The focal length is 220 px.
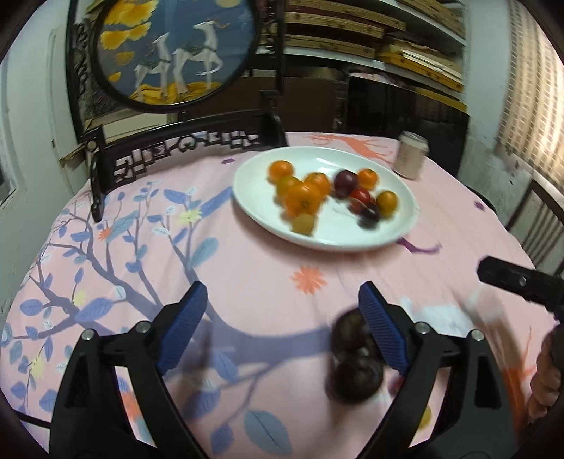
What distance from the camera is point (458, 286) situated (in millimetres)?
191

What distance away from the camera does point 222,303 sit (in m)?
0.177

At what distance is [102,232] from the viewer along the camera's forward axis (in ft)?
0.774

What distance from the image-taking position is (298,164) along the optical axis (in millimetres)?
372

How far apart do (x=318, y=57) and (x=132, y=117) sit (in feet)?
3.500

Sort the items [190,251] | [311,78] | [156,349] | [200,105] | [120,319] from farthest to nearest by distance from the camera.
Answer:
[311,78] → [200,105] → [190,251] → [120,319] → [156,349]

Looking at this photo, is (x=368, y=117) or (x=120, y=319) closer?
(x=120, y=319)

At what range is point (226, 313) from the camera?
17.0cm

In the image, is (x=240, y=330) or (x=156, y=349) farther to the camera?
(x=240, y=330)

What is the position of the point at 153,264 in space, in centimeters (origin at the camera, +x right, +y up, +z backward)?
(-14.0, -4.5, -20.3)

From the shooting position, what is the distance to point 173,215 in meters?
0.266

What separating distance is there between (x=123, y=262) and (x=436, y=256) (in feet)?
1.272

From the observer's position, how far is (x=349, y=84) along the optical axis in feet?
2.877

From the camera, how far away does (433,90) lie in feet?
3.196

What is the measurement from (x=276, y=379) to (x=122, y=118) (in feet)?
4.426

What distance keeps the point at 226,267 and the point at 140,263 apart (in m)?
0.104

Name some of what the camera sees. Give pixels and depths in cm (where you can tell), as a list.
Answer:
- small yellow fruit [303, 223]: 23.1 cm
- pink patterned cloth [246, 282]: 19.7 cm
- white oval plate [394, 231]
- round framed deer screen [169, 49]
- pale jar [410, 153]: 36.6 cm

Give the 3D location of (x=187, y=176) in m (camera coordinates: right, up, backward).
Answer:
(-0.168, 0.085, -0.352)
